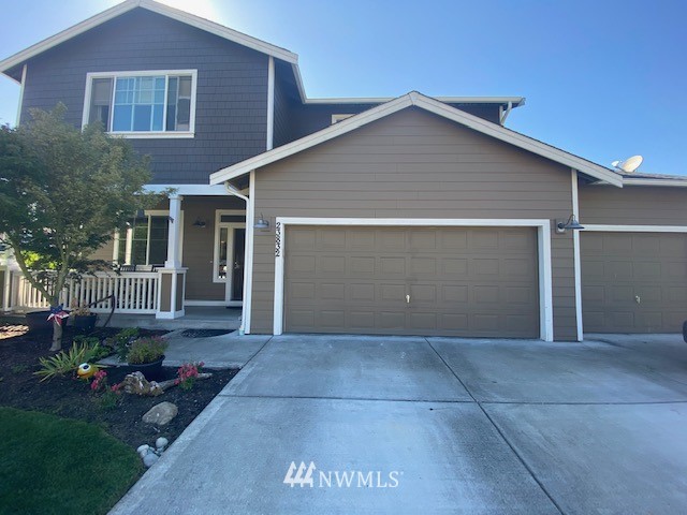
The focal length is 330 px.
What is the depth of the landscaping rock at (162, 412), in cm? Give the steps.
Edges: (149, 424), (173, 403)
Physical size ≈ 31.9 cm
Apparent size = √((173 - 149)² + (424 - 403)²) = 32 px
Depth = focal length × physical size / apparent size = 330 × 31.9 / 32 = 329.0 cm
